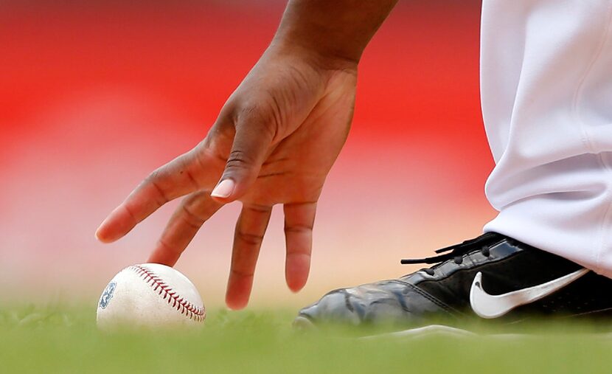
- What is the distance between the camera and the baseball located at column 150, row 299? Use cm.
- roughly 84.4 centimetres
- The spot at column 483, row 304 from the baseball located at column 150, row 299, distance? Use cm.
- roughly 23.2 centimetres
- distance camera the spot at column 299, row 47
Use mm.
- roughly 923 millimetres
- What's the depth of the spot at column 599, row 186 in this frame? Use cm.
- roughly 82.2 centimetres
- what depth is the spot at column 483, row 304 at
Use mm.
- roughly 853 millimetres
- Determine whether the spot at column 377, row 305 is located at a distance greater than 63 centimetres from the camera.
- yes
